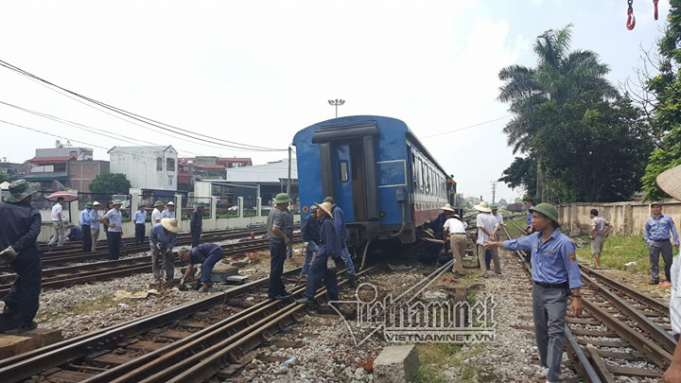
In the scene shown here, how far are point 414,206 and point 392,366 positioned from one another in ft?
20.3

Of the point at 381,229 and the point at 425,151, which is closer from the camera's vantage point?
the point at 381,229

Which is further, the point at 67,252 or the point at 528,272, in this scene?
the point at 67,252

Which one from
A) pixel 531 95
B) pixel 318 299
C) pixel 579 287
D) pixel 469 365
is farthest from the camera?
pixel 531 95

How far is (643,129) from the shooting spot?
2314 centimetres

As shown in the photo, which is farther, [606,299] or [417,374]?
[606,299]

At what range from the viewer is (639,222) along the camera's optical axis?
633 inches

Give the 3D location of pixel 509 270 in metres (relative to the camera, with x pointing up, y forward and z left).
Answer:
(-1.99, 11.10, -4.24)

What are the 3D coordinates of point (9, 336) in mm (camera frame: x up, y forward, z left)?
(-1616, 4938, 3690)

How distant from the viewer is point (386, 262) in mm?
11617

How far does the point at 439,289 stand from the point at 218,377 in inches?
186

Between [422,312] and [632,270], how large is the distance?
298 inches

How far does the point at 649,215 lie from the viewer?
49.5 ft

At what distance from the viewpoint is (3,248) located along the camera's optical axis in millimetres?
5344

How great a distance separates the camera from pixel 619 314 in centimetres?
686

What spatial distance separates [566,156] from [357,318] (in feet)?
71.8

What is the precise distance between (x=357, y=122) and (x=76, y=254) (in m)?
9.96

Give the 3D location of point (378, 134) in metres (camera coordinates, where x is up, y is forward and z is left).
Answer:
(1.25, 9.71, -0.84)

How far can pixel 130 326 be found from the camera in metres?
5.40

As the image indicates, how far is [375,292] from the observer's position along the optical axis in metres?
7.91

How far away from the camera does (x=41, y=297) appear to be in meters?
8.05

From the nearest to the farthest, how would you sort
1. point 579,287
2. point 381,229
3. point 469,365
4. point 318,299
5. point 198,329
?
point 579,287 < point 469,365 < point 198,329 < point 318,299 < point 381,229

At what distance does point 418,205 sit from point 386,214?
54.4 inches
